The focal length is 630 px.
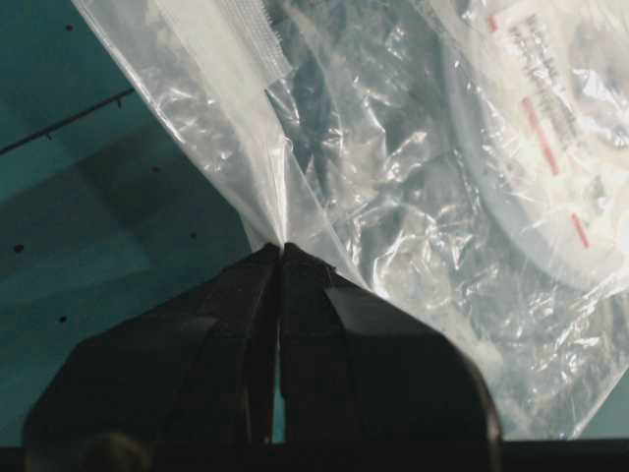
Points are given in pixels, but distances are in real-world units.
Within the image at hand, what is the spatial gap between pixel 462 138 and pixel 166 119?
0.098 m

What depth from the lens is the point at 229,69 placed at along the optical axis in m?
0.174

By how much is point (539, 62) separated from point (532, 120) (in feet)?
0.074

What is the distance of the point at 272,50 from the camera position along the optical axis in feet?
0.593

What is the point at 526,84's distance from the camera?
0.227 meters

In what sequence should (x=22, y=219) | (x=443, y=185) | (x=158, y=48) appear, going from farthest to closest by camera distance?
(x=443, y=185) > (x=158, y=48) > (x=22, y=219)

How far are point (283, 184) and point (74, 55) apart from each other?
66mm

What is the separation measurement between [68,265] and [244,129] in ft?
0.206

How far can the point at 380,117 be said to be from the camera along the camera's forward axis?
19.3cm

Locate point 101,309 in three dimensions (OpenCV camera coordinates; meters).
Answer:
(-0.045, 0.017, 0.141)

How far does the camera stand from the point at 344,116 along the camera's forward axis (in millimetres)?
189

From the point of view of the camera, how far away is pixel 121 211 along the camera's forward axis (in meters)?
0.145

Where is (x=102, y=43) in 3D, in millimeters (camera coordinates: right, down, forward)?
(-49, -46, 153)

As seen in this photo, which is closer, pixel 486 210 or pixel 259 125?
pixel 259 125

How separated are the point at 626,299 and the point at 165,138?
195 mm

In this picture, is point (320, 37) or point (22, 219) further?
point (320, 37)

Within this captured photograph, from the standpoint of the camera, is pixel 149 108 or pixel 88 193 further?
pixel 149 108

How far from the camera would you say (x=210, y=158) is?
0.173 m

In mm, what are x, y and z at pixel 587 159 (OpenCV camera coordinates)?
(112, -28, 245)

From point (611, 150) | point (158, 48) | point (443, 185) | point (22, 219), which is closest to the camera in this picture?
point (22, 219)

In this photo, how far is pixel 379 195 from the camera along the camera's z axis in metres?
0.193

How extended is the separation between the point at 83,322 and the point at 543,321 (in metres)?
0.164

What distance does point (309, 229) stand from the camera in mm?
183
